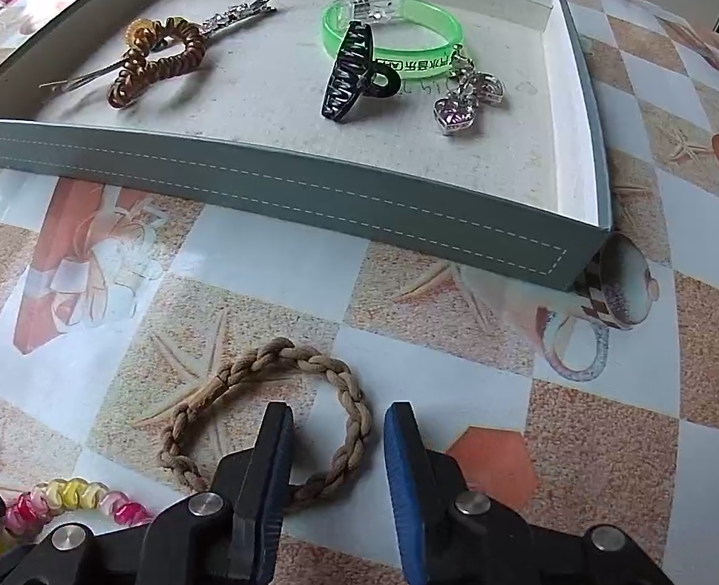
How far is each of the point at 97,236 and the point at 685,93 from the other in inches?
14.26

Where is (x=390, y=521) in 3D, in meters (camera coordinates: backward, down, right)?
(-0.115, 0.063, 0.009)

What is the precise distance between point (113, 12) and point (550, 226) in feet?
0.985

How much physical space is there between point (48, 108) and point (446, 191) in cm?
21.9

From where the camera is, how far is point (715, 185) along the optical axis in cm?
19.3

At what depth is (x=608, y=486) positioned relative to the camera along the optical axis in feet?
0.394

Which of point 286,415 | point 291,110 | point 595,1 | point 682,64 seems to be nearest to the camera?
point 286,415

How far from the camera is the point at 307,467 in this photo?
12.1 cm

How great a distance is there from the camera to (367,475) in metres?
0.121

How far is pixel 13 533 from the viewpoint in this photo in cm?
9.7

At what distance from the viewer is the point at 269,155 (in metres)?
0.132

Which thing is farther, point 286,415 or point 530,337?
point 530,337

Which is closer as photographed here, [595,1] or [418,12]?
[418,12]

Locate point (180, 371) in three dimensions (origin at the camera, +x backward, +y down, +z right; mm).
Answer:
(-132, 24, -55)

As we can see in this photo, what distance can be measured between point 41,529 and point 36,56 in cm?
24.5

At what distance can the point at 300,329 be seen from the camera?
142 millimetres

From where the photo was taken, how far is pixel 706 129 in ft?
0.716
